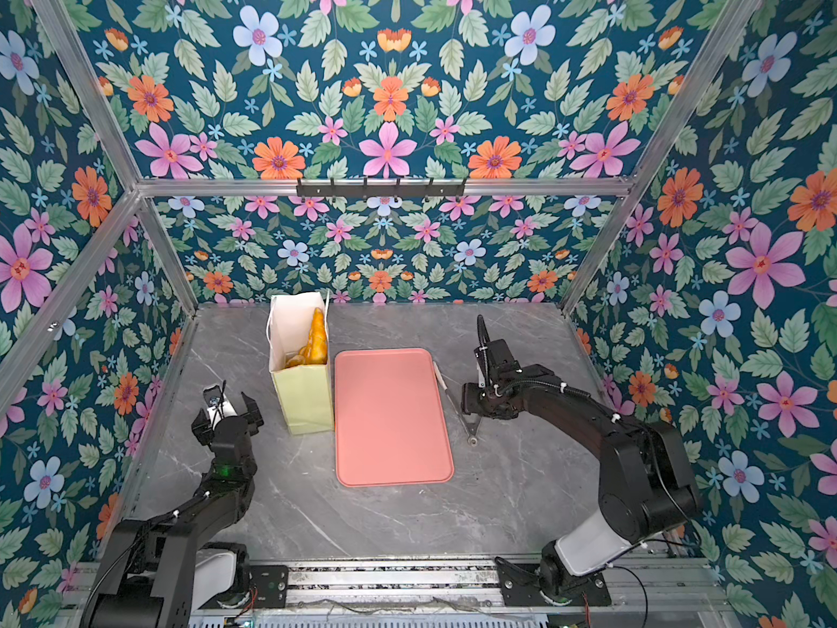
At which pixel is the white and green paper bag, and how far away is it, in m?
(305, 393), 0.834 m
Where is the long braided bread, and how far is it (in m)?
(315, 351), 0.892 m
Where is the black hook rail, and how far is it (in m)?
(331, 191), 0.937 m
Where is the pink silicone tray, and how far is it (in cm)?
(391, 424), 97.2 cm
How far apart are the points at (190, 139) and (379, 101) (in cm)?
42.3
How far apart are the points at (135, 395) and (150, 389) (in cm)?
7.6
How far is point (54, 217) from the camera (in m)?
0.732
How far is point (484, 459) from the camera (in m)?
0.924
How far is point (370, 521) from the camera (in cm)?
83.9
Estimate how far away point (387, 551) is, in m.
0.803
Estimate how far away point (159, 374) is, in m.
1.109
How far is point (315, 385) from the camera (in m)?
0.795
